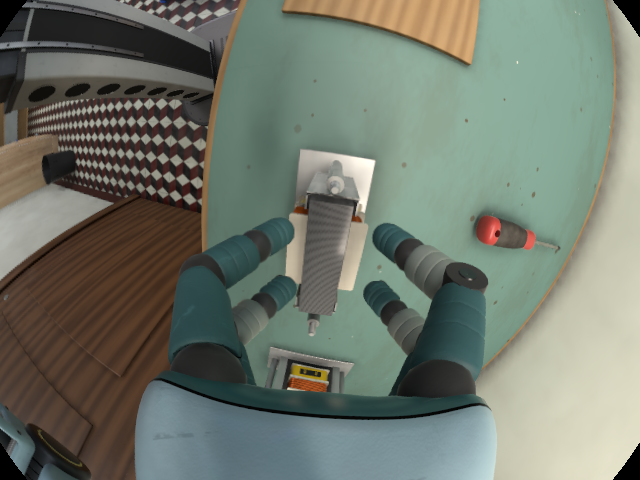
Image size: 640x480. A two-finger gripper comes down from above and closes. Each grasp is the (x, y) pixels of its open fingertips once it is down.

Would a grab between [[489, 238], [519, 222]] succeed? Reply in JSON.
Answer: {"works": false, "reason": "finger_hits_object"}

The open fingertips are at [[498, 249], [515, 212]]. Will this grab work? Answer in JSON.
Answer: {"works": true}

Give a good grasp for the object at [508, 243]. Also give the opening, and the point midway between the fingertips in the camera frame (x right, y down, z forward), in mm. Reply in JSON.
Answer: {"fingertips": [[497, 249], [511, 210]], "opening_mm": 52, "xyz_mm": [225, -12, 214]}

